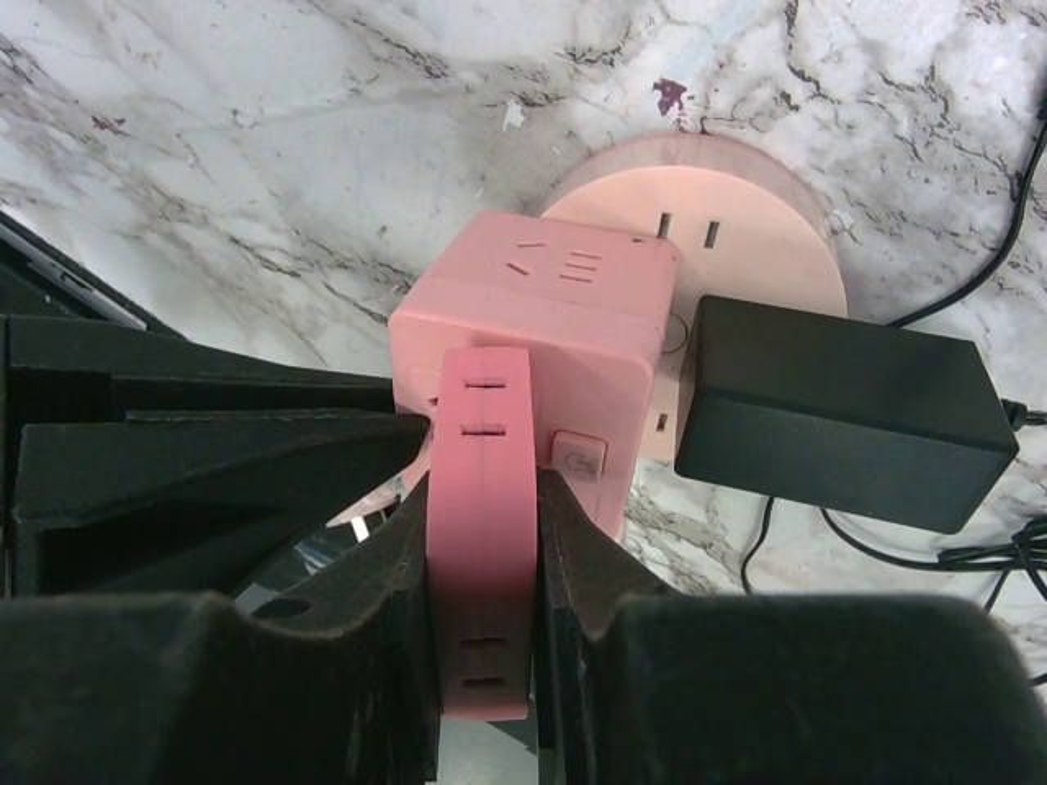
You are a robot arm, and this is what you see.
(1) The pink plug block at (x=481, y=519) is how far from the camera?
A. 10.5cm
B. 1.1cm
C. 2.3cm
D. 4.9cm
Solution: A
(2) how long is the pink plug block at (x=481, y=519)
A. 10.9cm
B. 7.1cm
Solution: B
(3) Can you estimate how wide the pink plug block at (x=481, y=519) actually is?
A. 1.7cm
B. 3.6cm
Solution: A
